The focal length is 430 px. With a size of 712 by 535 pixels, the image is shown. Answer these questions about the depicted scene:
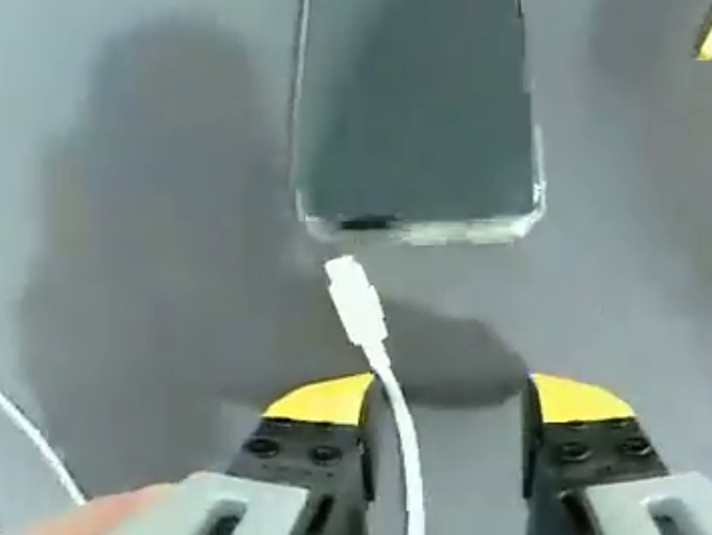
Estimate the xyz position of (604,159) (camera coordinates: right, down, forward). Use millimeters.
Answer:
(84, -35, 124)

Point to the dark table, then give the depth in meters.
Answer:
(93, 109), 0.135 meters

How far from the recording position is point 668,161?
122 millimetres

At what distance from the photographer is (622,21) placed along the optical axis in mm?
123

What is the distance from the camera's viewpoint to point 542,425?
8.3 centimetres

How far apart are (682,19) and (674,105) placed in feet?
0.161

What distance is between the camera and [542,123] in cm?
12.5

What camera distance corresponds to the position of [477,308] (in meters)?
0.127

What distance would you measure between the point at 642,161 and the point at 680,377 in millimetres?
85

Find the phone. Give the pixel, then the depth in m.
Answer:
(415,49), 0.123 m

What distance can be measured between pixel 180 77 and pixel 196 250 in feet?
0.200

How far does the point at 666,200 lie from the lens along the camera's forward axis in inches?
4.83

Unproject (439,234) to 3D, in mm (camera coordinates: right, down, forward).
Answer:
(24, -10, 123)

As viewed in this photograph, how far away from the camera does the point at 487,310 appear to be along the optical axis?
0.127 metres

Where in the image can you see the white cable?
(375,350)

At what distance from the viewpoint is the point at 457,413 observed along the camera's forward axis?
128mm

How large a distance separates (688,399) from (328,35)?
190 millimetres
